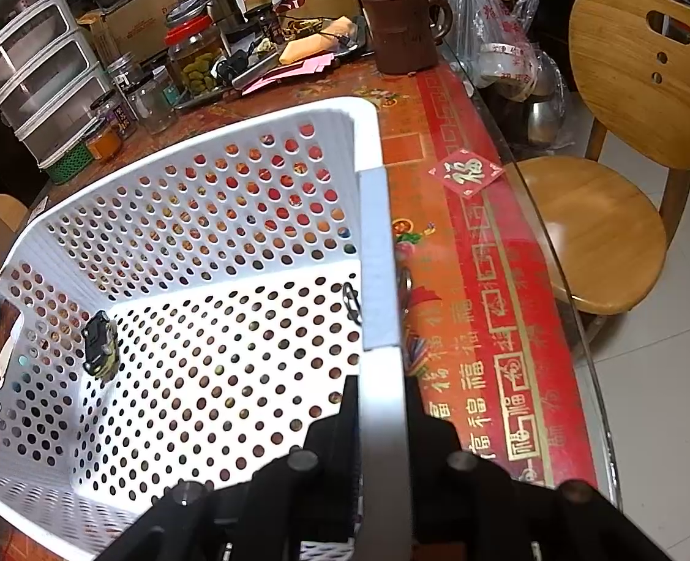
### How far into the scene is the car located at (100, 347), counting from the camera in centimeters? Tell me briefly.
About 26.3 centimetres.

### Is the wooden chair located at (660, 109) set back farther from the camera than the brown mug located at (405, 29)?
Yes.

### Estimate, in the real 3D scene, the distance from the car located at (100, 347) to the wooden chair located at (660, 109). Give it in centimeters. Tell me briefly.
approx 93.4 centimetres

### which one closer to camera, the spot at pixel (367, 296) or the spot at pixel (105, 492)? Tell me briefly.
Going with the spot at pixel (367, 296).

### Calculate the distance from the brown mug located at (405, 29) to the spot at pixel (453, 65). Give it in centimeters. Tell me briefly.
Roughly 8.7 centimetres in a straight line.

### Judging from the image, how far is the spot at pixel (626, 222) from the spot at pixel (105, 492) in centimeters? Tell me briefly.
roughly 93.0 centimetres

